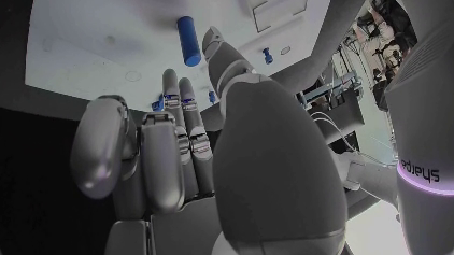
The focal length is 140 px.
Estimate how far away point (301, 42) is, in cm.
25.3
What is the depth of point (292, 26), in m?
0.194
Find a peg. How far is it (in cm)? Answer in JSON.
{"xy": [189, 40], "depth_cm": 12.0}
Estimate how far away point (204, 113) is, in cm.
46.0
